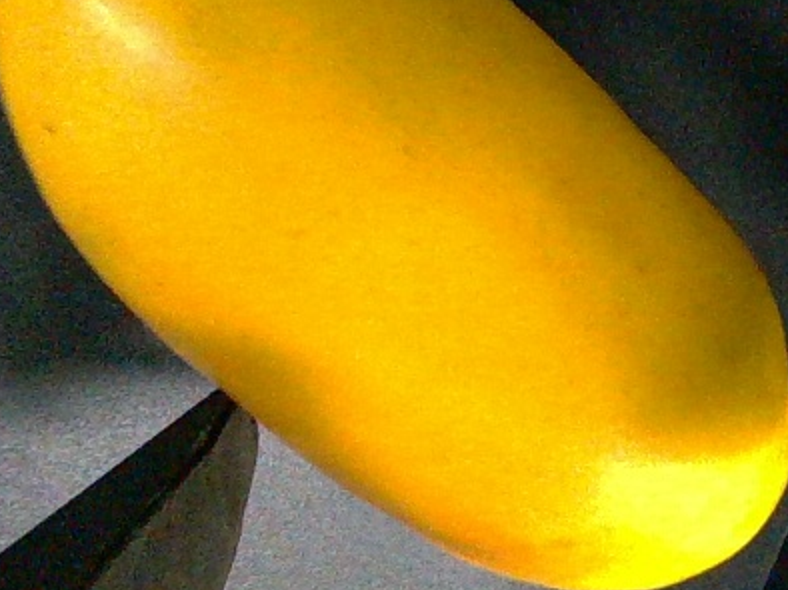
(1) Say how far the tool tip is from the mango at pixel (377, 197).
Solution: 0.042 m
